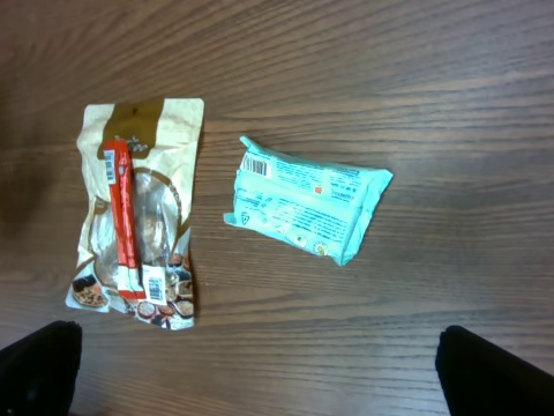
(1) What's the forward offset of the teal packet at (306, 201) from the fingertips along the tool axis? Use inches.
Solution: About 7.8 in, forward only.
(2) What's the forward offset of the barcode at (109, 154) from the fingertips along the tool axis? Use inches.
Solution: About 10.9 in, forward only.
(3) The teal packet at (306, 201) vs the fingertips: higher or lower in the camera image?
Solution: In the camera image, the teal packet at (306, 201) appears higher than the fingertips.
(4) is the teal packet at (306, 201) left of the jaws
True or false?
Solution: False.
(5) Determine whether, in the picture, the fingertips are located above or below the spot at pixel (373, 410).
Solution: In the picture, the fingertips are above the spot at pixel (373, 410).
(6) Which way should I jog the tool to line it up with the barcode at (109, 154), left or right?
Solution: That's left.
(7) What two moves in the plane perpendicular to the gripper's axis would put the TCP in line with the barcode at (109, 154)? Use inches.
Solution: In the gripper's frame, pointing the fingers straight at the barcode at (109, 154) calls for a shift of 5.9 in left and 1.3 in down.
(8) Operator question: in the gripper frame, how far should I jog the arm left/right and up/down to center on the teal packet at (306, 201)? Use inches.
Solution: Move the gripper 1.4 in right and 1.9 in down.
